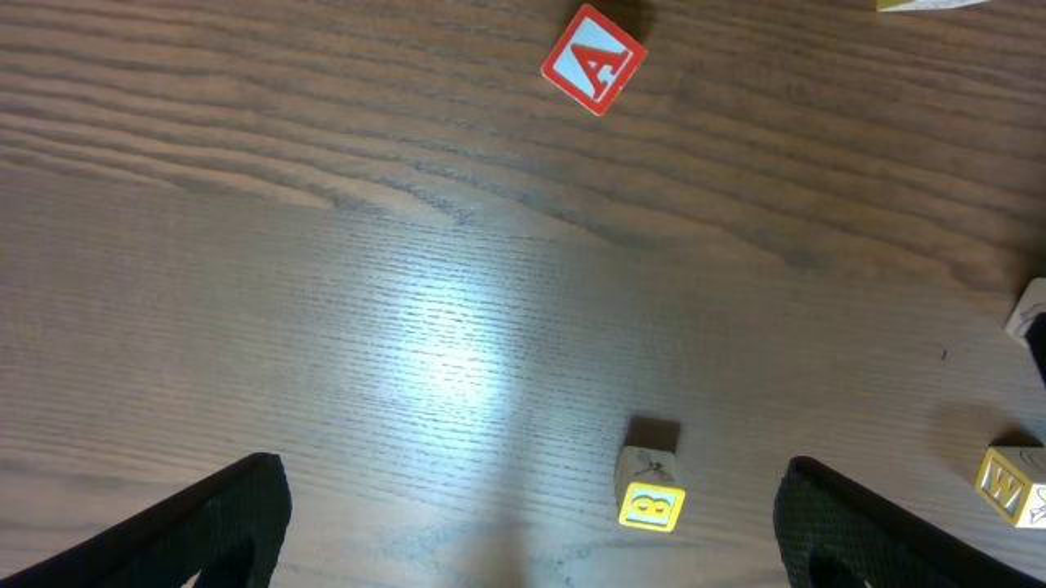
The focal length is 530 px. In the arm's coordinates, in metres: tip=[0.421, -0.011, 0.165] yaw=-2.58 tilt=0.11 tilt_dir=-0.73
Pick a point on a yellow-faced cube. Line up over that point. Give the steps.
Yellow-faced cube: pixel (1010, 479)
Where the gripper would land: (537, 242)
Gap right in the image: about 0.248 m
Gap up in the image: about -0.116 m
Image right, in the arm's axes = (cos(yaw), sin(yaw)) = (cos(-2.58), sin(-2.58)) = (-0.846, -0.533)
Image up, in the arm's axes = (-sin(yaw), cos(yaw)) = (0.533, -0.846)
Move = gap right * image right + gap up * image up = 0.248 * (-0.846, -0.533) + (-0.116) * (0.533, -0.846) = (-0.272, -0.034) m
New position = tip + move = (0.421, -0.011) + (-0.272, -0.034) = (0.149, -0.045) m
Length of the move = sqrt((-0.272)^2 + (-0.034)^2) = 0.274 m
Lined up before the move (within 0.02 m)? 0.274 >= 0.02, so no
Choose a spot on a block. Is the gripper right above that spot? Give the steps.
Block: pixel (648, 489)
Where the gripper would land: (537, 242)
Gap right in the image: about 0.060 m
Gap up in the image: about -0.120 m
Image right, in the arm's axes = (cos(yaw), sin(yaw)) = (cos(-2.58), sin(-2.58)) = (-0.846, -0.533)
Image up, in the arm's axes = (-sin(yaw), cos(yaw)) = (0.533, -0.846)
Move = gap right * image right + gap up * image up = 0.060 * (-0.846, -0.533) + (-0.120) * (0.533, -0.846) = (-0.115, 0.070) m
New position = tip + move = (0.421, -0.011) + (-0.115, 0.070) = (0.306, 0.059) m
Length of the move = sqrt((-0.115)^2 + 0.070^2) = 0.135 m
Lined up (within 0.02 m)? 0.135 >= 0.02, so no
